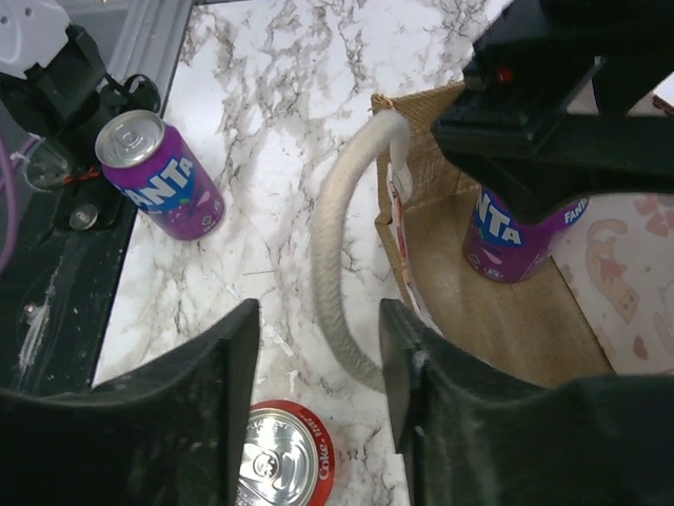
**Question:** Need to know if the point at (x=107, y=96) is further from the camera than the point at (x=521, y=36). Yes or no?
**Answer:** yes

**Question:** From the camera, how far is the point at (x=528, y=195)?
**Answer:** about 190 mm

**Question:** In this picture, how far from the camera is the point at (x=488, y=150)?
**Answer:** about 157 mm

